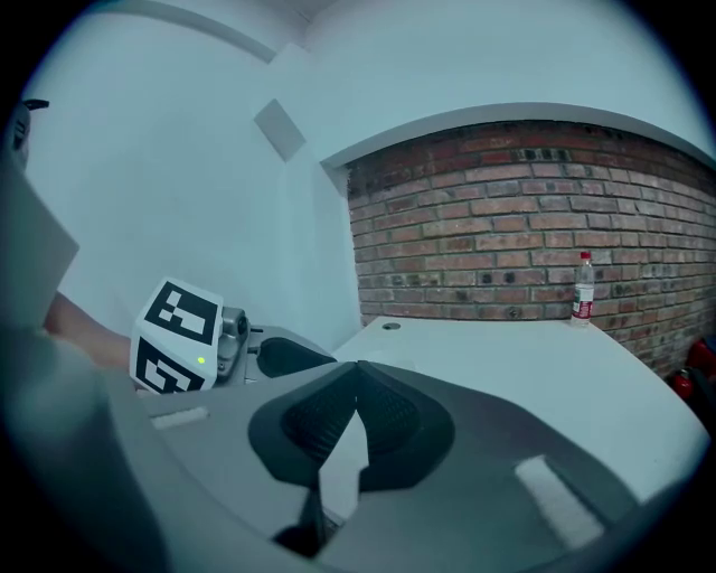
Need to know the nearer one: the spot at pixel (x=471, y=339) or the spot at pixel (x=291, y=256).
spot at pixel (x=471, y=339)
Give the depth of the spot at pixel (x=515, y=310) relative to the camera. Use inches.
17.1
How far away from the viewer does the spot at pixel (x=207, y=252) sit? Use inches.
16.1
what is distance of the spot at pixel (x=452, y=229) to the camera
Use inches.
20.4
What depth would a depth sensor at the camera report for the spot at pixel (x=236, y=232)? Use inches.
19.0
